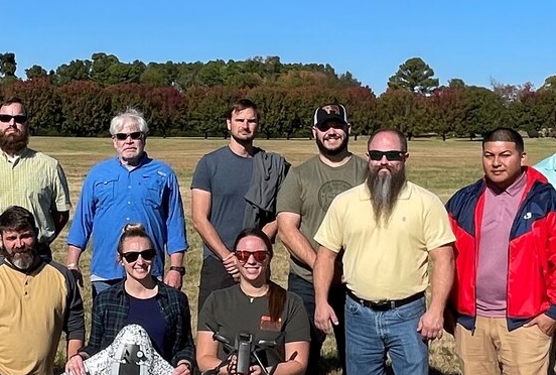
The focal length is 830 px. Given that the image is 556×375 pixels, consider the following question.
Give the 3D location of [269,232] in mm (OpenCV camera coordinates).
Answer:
(-68, 342, 6300)

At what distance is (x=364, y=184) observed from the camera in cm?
546

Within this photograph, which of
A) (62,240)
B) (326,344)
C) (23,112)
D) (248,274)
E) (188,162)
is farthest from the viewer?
(188,162)

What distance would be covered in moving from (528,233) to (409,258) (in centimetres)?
72

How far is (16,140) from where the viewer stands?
19.7 ft

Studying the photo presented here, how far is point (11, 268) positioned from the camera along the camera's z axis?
5337mm

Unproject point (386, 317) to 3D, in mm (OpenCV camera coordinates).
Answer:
(692, 835, 5365)

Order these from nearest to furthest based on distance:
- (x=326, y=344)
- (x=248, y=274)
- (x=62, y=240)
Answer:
(x=248, y=274) → (x=326, y=344) → (x=62, y=240)

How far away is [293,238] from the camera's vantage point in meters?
5.96

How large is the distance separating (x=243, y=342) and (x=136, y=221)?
60.3 inches

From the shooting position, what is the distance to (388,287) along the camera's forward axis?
17.4 ft

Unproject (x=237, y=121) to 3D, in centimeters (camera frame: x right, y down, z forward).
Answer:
(-31, -49, 618)

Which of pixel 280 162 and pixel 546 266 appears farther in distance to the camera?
pixel 280 162

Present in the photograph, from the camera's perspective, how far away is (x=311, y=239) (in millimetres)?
6072

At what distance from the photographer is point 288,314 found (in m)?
5.21

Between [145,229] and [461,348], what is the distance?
91.6 inches

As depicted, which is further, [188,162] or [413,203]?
[188,162]

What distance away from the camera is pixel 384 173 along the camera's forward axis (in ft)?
17.4

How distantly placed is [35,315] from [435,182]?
31107 mm

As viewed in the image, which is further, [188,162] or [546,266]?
[188,162]

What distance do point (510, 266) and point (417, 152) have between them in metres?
60.7

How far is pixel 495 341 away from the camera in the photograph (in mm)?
5443

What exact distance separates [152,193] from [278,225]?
96cm
